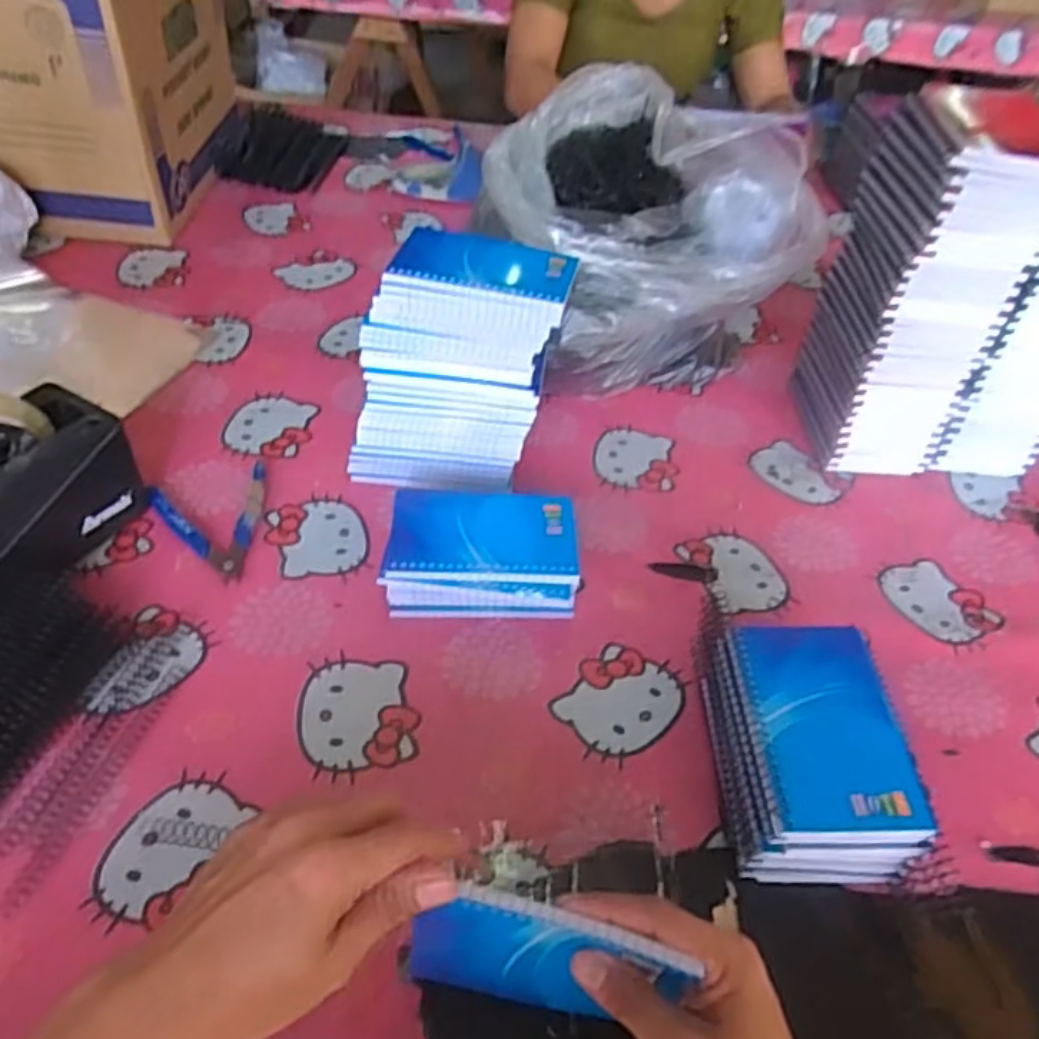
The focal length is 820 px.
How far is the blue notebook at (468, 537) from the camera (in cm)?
58.2
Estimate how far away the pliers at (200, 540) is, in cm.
60.8
